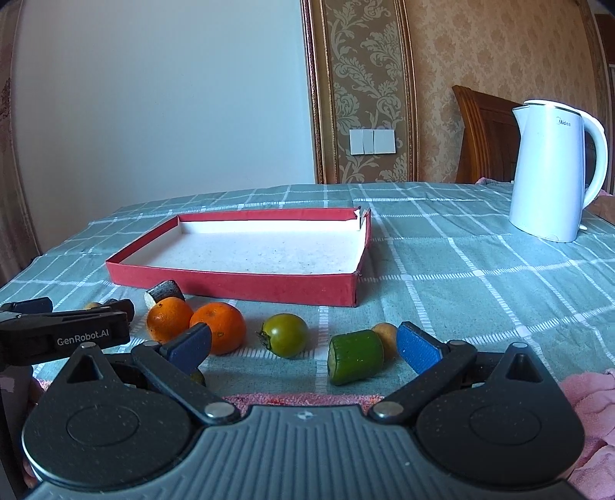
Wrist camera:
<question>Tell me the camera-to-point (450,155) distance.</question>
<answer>Approx. 106.5 centimeters.</answer>
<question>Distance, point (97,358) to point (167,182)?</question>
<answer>Approx. 100.5 centimeters.</answer>
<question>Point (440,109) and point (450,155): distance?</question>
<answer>Approx. 20.1 centimeters.</answer>
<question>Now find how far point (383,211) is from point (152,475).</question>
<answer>Approx. 51.4 centimeters.</answer>
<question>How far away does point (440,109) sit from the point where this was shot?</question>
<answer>Approx. 97.9 centimeters.</answer>
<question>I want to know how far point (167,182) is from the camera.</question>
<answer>Approx. 92.5 centimeters.</answer>
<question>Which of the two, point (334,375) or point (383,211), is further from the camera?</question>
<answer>Point (383,211).</answer>
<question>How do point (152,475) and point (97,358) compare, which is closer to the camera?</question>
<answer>Point (152,475).</answer>
